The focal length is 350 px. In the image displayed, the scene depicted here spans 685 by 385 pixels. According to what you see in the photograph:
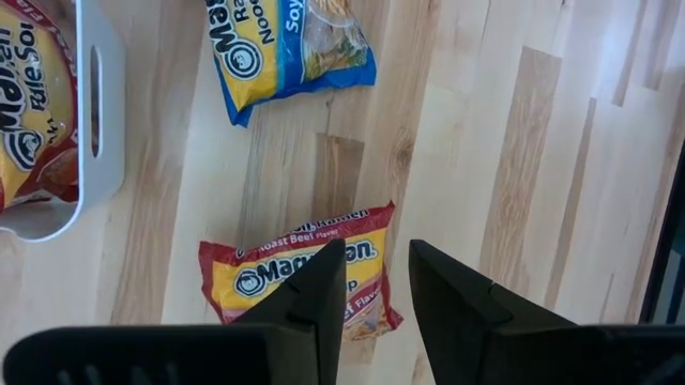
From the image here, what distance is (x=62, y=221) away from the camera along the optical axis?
6.76 inches

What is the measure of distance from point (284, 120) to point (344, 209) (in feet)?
0.275

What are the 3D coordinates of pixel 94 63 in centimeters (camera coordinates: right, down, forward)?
(-13.2, -7.0, 18.0)

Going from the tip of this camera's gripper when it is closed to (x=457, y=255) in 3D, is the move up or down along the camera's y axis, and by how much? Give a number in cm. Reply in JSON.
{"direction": "down", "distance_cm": 3.5}

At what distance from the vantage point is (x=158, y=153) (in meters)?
0.240

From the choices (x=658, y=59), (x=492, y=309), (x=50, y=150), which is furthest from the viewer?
(x=658, y=59)

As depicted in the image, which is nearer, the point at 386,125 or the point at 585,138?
the point at 386,125

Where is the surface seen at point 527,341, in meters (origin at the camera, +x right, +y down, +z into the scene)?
(0.026, 0.021, 0.049)

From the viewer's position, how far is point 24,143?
139 millimetres

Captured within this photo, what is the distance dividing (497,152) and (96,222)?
0.323m

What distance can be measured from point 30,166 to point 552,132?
38.1 centimetres

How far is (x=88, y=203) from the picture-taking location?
0.172 meters

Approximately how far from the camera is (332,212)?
0.279 metres

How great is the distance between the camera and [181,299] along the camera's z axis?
0.254m

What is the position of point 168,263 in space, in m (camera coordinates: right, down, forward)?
(-0.129, 0.049, 0.249)

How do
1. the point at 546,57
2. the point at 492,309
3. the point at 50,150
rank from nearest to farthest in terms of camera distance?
the point at 492,309
the point at 50,150
the point at 546,57

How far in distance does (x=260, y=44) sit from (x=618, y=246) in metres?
0.405

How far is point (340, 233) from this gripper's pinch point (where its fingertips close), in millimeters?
126

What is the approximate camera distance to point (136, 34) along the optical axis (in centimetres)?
22.9

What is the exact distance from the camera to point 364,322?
0.849 ft

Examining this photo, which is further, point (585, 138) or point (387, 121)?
point (585, 138)

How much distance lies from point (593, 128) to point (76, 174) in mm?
428

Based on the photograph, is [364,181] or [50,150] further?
[364,181]

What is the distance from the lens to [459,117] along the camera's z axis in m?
0.300

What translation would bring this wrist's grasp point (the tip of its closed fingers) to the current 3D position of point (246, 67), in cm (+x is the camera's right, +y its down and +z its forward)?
(-6.9, -9.5, 9.6)

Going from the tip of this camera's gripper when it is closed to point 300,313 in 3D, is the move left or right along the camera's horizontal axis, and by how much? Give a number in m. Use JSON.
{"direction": "left", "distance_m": 0.018}

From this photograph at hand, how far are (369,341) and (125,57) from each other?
284 mm
